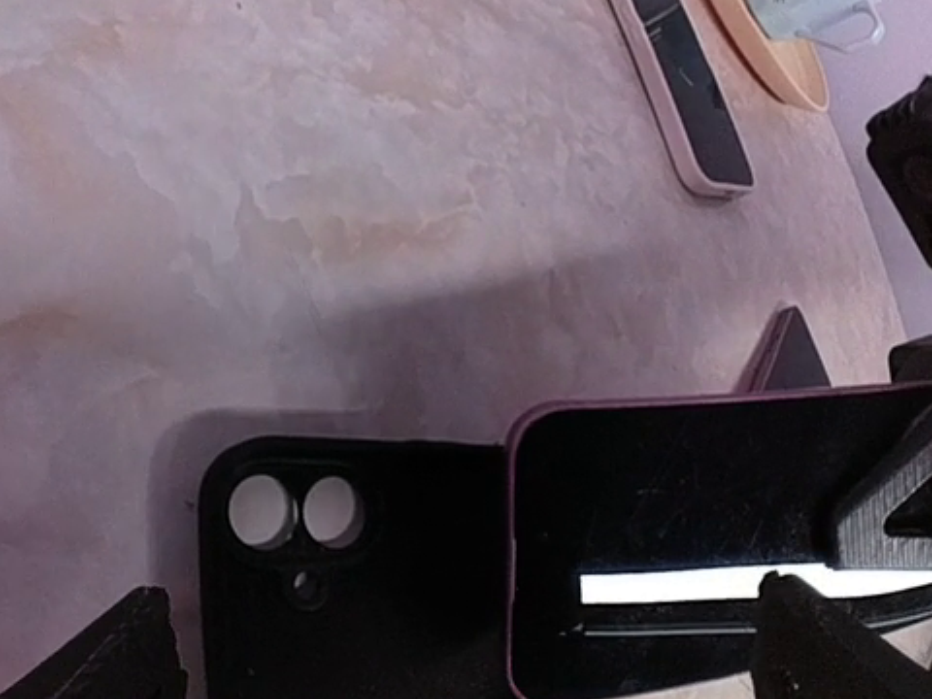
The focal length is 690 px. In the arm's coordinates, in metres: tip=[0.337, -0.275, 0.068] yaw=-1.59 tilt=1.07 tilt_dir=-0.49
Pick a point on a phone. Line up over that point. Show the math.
Phone: at (707, 540)
Where the gripper would land: (292, 613)
Error right in the image ≈ 0.071 m
Error up in the image ≈ 0.013 m
Image right, in the arm's axes = (cos(yaw), sin(yaw)) = (cos(-1.59), sin(-1.59)) = (-0.019, -1.000)
Image up, in the arm's axes = (-sin(yaw), cos(yaw)) = (1.000, -0.019)
Move = error right × image right + error up × image up = 0.071 × (-0.019, -1.000) + 0.013 × (1.000, -0.019) = (0.012, -0.071) m
Goal = tip + move = (0.337, -0.275) + (0.012, -0.071) = (0.349, -0.346) m
Distance to move = √(0.012² + (-0.071)²) = 0.072 m
Already lined up (within 0.02 m)? 0.072 ≥ 0.02, so no
